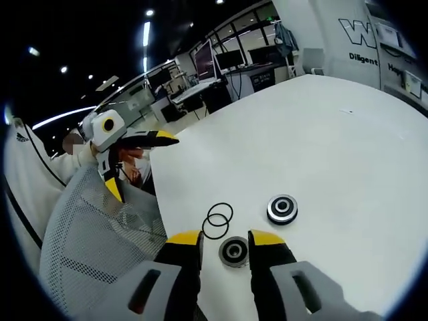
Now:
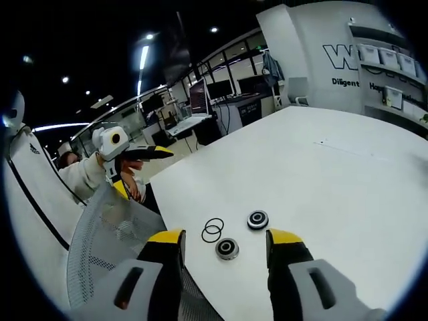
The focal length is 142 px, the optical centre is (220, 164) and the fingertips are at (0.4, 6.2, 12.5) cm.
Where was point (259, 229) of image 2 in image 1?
[284, 224]
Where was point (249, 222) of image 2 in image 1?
[270, 212]
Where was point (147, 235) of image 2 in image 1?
[144, 224]
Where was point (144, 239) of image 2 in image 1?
[140, 228]
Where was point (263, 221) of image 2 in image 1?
[290, 213]
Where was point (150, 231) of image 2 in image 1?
[146, 217]
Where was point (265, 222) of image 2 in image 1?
[293, 214]
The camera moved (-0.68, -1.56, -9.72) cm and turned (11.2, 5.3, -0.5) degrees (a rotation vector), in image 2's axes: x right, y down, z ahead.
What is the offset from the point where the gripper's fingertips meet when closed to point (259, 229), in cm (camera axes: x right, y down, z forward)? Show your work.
In image 1: (284, 224)
Lens distortion: large, but it mostly cancels out here
Corrected for the turn = (284, 224) rotated by (-11.2, -5.3, 0.5) degrees = (274, 257)
Disparity in y = 257 − 229 = 28 px
Pixels from centre = 257 − 164 = 93 px
Depth = (focal length × move down − pixels from centre × move ahead) / disparity = (142 × (-1.56) − 93 × (-9.72)) / 28 = (-221.52 − (-903.96)) / 28 = 682.44 / 28 = 24.4 cm
Right of the camera ≈ 7.5 cm
Down from the camera ≈ 12.3 cm
Offset = (right, down, depth) − fingertips = (7.5, 12.3, 24.4) − (0.4, 6.2, 12.5) = (7.1, 6.1, 11.9) cm
Would closing now pinch that exact spot? no
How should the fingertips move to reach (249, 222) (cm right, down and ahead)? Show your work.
In image 1: (270, 212)
Lens distortion: small
Corrected for the turn = (270, 212) rotated by (-11.2, -5.3, 0.5) degrees = (259, 244)
Disparity in y = 244 − 222 = 22 px
Pixels from centre = 244 − 164 = 80 px
Depth = (focal length × move down − pixels from centre × move ahead) / disparity = (142 × (-1.56) − 80 × (-9.72)) / 22 = (-221.52 − (-777.6)) / 22 = 556.08 / 22 = 25.3 cm
Right of the camera ≈ 5.6 cm
Down from the camera ≈ 11.1 cm
Offset = (right, down, depth) − fingertips = (5.6, 11.1, 25.3) − (0.4, 6.2, 12.5) = (5.2, 4.9, 12.8) cm
Would closing now pinch that exact spot? no
